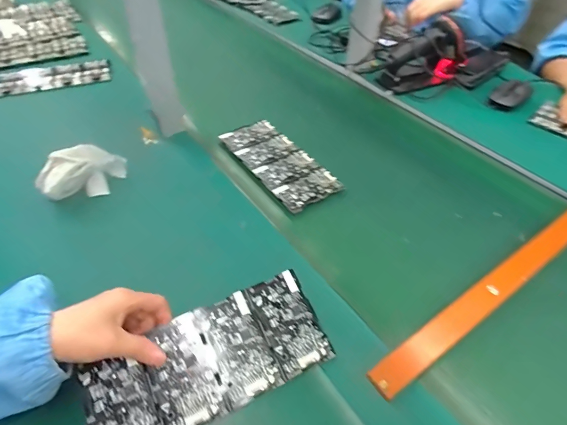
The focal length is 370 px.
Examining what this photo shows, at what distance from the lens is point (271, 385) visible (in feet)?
1.151

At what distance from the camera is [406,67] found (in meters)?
0.751

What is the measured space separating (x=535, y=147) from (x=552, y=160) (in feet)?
0.120

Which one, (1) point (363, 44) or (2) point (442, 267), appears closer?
(2) point (442, 267)

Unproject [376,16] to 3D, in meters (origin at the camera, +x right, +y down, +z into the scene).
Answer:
(0.188, -0.397, 0.747)

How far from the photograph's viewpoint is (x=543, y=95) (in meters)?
0.761

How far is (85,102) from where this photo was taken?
0.844 meters

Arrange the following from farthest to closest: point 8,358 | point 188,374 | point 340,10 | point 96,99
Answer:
1. point 340,10
2. point 96,99
3. point 188,374
4. point 8,358

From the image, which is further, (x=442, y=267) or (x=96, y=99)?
(x=96, y=99)

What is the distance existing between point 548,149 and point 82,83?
940 millimetres

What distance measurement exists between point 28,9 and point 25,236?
92.9 centimetres

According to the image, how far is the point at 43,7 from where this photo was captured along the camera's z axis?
111.4 cm

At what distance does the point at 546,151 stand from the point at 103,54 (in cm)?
97.7

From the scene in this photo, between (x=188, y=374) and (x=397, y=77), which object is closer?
(x=188, y=374)

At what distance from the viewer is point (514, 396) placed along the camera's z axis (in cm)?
34.8

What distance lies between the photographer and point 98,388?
333 millimetres

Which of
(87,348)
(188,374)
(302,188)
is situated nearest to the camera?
(87,348)

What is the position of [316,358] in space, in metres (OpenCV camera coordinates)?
(0.032, 0.144, 0.363)

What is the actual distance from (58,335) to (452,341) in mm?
366

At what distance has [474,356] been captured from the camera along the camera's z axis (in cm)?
38.3

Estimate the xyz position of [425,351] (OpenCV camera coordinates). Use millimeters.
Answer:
(142, 139, 370)

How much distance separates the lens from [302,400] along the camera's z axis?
33.9cm

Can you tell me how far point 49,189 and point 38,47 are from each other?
61.4 centimetres
